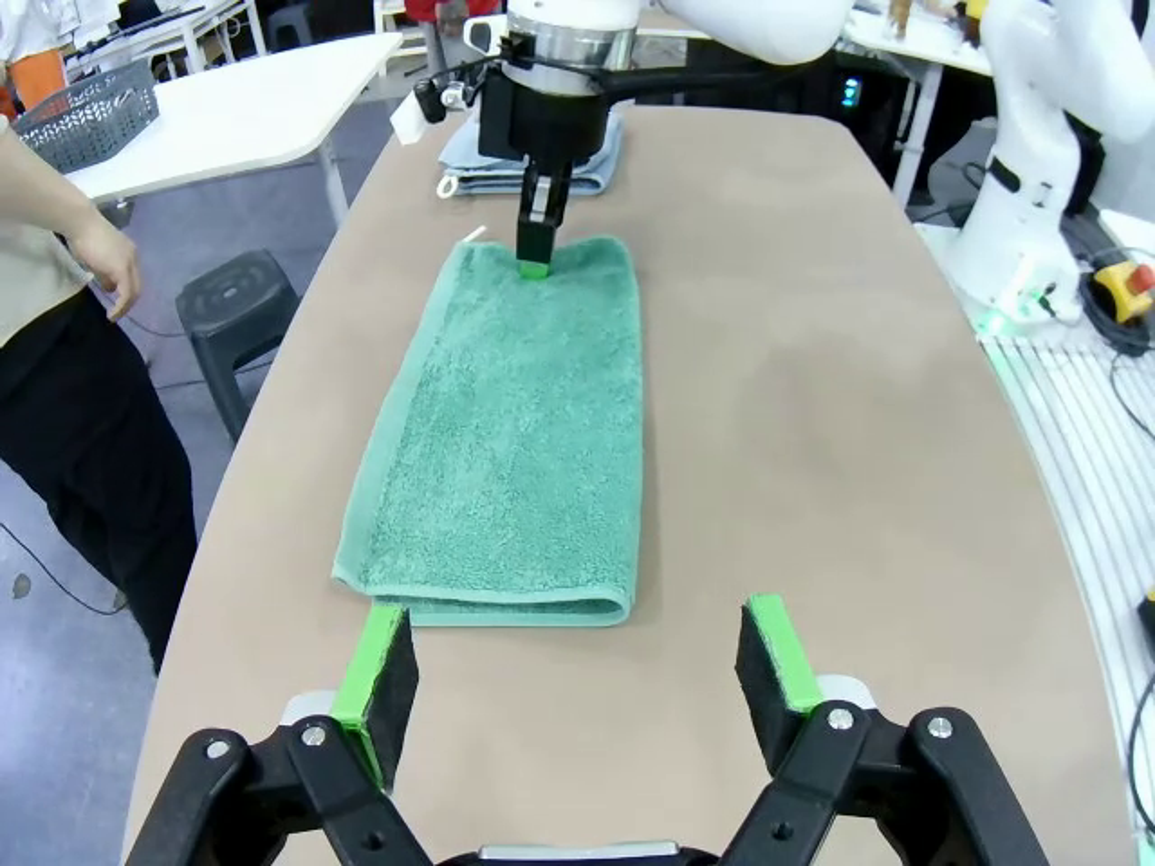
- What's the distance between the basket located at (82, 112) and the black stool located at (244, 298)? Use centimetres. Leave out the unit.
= 57.3
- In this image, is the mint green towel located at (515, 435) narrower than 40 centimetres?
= Yep
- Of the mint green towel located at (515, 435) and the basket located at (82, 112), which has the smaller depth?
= mint green towel
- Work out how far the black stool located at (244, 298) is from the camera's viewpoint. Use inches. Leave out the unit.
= 51.7
